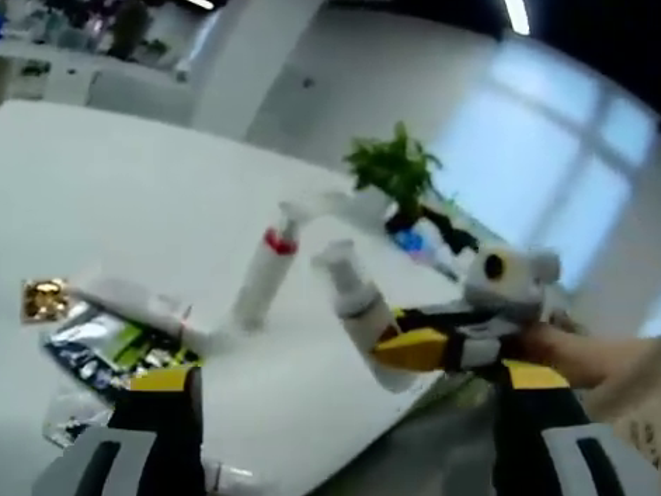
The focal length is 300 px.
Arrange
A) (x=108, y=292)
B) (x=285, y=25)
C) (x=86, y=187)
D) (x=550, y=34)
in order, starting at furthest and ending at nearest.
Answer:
1. (x=285, y=25)
2. (x=550, y=34)
3. (x=86, y=187)
4. (x=108, y=292)

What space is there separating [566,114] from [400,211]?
6.121 feet

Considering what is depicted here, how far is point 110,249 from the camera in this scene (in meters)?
0.340

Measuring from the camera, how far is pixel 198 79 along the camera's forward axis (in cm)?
228.5

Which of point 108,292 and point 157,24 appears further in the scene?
point 157,24

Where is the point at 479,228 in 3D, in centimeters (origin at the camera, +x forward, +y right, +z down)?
(210.5, 115.0, -14.8)

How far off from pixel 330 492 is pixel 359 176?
3.170 ft

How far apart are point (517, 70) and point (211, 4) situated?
16.482 feet

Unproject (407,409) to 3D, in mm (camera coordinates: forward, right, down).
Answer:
(374, 109, 233)

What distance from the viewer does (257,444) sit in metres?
0.240

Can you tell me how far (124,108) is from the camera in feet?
2.942

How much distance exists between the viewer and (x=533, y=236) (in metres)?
1.851

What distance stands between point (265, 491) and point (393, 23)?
135.79 inches

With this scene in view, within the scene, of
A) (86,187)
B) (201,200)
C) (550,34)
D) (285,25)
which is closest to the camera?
(86,187)

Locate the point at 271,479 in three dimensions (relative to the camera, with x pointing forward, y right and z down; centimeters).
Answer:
(21.1, -5.6, 21.5)

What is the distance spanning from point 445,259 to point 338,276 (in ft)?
3.500

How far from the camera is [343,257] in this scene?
183mm

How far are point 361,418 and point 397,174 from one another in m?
0.821

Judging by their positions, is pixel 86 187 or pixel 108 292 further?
pixel 86 187

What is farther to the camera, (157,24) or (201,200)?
(157,24)

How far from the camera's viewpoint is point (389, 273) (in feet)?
2.591

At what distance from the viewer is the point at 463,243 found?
1.367 m

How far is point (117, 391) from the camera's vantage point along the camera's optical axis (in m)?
0.199
